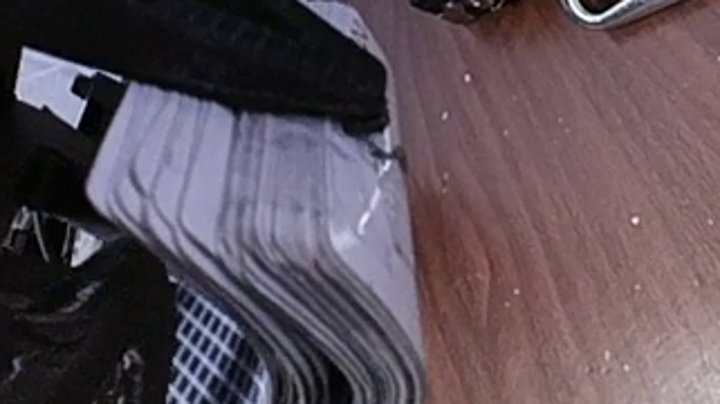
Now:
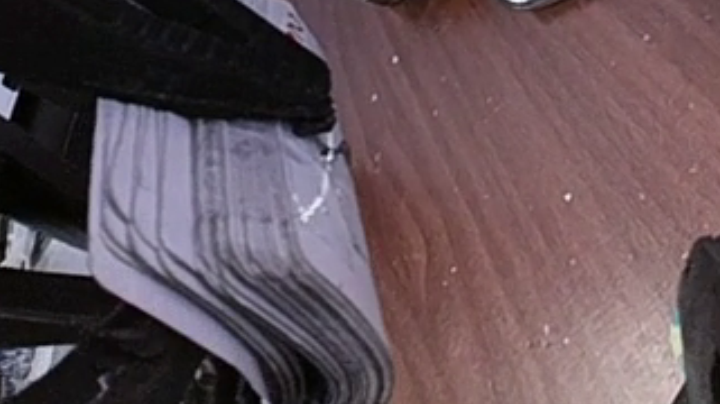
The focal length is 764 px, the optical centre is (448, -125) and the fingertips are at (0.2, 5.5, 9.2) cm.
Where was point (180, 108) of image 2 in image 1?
[225, 99]
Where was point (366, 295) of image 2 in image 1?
[403, 298]
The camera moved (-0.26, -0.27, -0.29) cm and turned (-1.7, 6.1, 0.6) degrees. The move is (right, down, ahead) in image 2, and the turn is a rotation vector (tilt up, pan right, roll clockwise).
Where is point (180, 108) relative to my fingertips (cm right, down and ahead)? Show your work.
In image 1: (225, 99)
Lens distortion: too large to triangulate
Estimated depth: about 10.0 cm
Right of the camera: about -3.8 cm
Down from the camera: about 3.3 cm
From the fingertips = (right, down, depth) - fingertips = (-3.8, 3.3, 10.0) - (0.2, 5.5, 9.2) = (-4.0, -2.2, 0.8) cm
Would the fingertips close on that exact spot? no
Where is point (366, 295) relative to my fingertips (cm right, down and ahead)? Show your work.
In image 1: (403, 298)
Lens distortion: too large to triangulate
Estimated depth: about 8.5 cm
Right of the camera: about -1.0 cm
Down from the camera: about 5.2 cm
From the fingertips = (right, down, depth) - fingertips = (-1.0, 5.2, 8.5) - (0.2, 5.5, 9.2) = (-1.2, -0.3, -0.7) cm
Would the fingertips close on that exact spot? yes
